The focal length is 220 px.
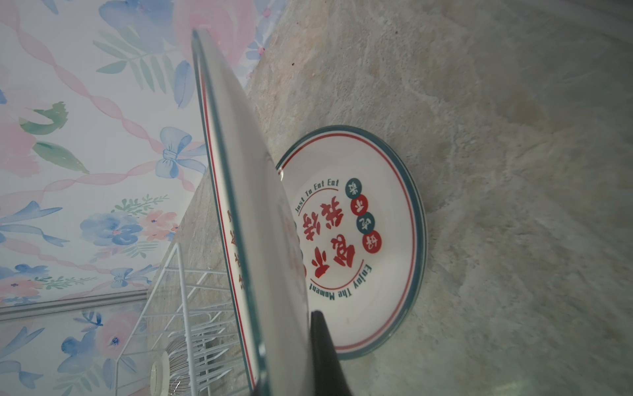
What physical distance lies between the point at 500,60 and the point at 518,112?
3.7 cm

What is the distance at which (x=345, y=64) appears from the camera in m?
0.253

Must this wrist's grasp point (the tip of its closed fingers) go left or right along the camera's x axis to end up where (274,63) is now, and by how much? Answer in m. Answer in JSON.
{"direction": "left", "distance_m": 0.040}

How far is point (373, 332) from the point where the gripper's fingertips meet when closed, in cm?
9.9

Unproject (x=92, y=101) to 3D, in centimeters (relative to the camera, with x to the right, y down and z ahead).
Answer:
(-36.8, -16.1, 39.5)

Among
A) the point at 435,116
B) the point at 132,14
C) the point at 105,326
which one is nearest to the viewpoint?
the point at 435,116

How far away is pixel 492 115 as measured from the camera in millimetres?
150

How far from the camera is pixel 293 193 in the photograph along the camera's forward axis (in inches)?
10.60

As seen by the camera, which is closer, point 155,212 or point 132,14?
point 132,14

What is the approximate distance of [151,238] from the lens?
27.67 inches

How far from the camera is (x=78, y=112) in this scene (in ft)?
1.311

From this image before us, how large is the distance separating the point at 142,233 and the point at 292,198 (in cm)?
62.1

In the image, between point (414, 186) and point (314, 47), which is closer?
point (414, 186)

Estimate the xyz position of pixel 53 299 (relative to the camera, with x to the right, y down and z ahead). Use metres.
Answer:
(-0.828, 0.321, 0.745)

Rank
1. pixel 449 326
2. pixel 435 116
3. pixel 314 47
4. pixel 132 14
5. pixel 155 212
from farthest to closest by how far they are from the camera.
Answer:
pixel 155 212 → pixel 132 14 → pixel 314 47 → pixel 435 116 → pixel 449 326

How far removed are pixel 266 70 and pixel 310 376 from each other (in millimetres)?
411

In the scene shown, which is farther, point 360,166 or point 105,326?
point 105,326

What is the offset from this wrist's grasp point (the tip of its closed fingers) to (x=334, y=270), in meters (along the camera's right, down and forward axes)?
(0.035, 0.016, 0.121)

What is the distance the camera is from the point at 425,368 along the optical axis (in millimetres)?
163

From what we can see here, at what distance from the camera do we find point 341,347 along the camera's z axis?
0.182m

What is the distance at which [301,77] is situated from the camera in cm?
30.9

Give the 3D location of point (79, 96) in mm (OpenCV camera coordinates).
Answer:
(-380, -165, 383)

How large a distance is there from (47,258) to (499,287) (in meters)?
0.955

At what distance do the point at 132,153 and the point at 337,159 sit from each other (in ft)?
1.602

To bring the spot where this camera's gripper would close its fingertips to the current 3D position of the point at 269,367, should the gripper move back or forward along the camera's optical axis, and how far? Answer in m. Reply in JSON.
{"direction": "back", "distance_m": 0.037}

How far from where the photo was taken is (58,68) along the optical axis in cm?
34.8

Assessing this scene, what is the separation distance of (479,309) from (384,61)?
209 millimetres
